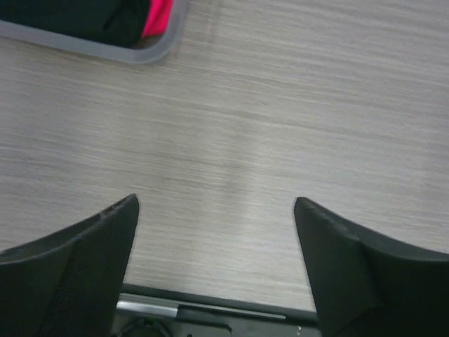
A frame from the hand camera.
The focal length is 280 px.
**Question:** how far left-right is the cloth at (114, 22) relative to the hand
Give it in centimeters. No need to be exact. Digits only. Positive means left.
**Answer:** 10

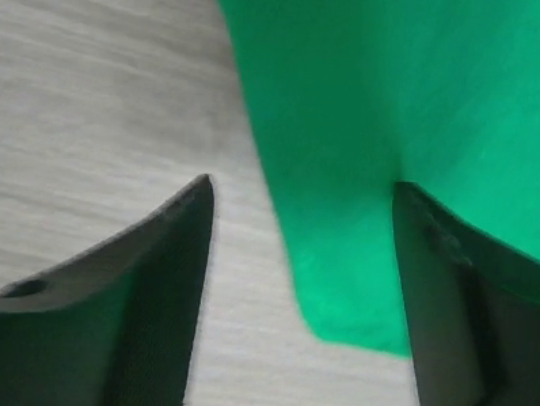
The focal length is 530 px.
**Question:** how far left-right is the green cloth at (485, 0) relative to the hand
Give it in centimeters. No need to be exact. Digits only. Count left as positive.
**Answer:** -5

